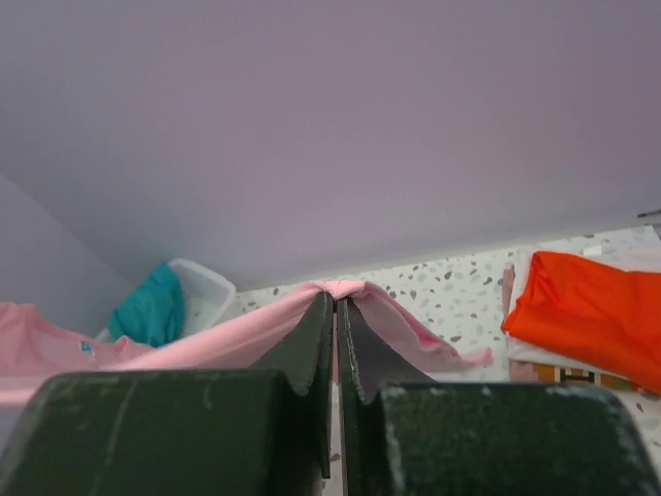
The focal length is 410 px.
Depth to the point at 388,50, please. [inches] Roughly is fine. 21 in
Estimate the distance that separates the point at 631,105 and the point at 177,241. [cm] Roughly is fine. 85 cm
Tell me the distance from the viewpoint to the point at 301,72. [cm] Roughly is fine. 57 cm
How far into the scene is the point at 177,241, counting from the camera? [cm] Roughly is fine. 89 cm
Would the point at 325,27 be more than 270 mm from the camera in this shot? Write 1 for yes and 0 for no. 1
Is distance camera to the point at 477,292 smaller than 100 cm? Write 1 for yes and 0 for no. 1
